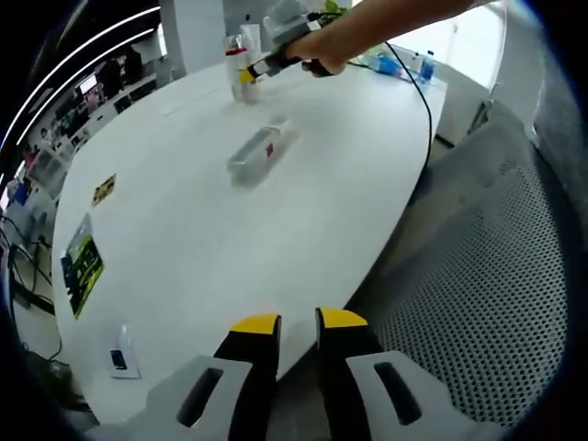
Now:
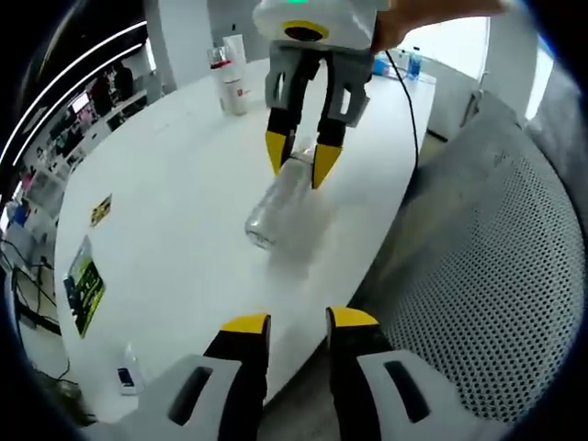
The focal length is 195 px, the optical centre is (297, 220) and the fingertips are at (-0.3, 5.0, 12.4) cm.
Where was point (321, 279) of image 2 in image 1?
[321, 274]
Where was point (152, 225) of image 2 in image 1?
[154, 208]
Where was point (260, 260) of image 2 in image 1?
[262, 251]
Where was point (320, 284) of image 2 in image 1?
[319, 279]
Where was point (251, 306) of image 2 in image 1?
[252, 298]
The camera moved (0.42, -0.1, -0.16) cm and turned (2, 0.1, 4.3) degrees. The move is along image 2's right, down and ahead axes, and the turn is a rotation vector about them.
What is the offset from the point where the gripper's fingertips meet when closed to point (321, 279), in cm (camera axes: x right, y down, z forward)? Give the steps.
In image 1: (321, 274)
Lens distortion: small
Without the rotation = (321, 274) rotated by (-2, -0.1, -4.3) degrees = (325, 279)
Parallax in x = 325 − 321 = 4 px, too small to triangulate
Estimated depth ≈ 16.1 cm
Right of the camera ≈ 2.0 cm
Down from the camera ≈ 5.1 cm
From the fingertips = (right, down, depth) − fingertips = (2.0, 5.1, 16.1) − (-0.3, 5.0, 12.4) = (2.3, 0.1, 3.7) cm
Between the fingers? no
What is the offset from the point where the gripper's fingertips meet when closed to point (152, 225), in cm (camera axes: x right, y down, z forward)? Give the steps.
In image 1: (154, 208)
Lens distortion: too large to triangulate
Estimated depth ≈ 20.3 cm
Right of the camera ≈ -18.8 cm
Down from the camera ≈ 0.6 cm
From the fingertips = (right, down, depth) − fingertips = (-18.8, 0.6, 20.3) − (-0.3, 5.0, 12.4) = (-18.5, -4.4, 7.9) cm
Between the fingers? no
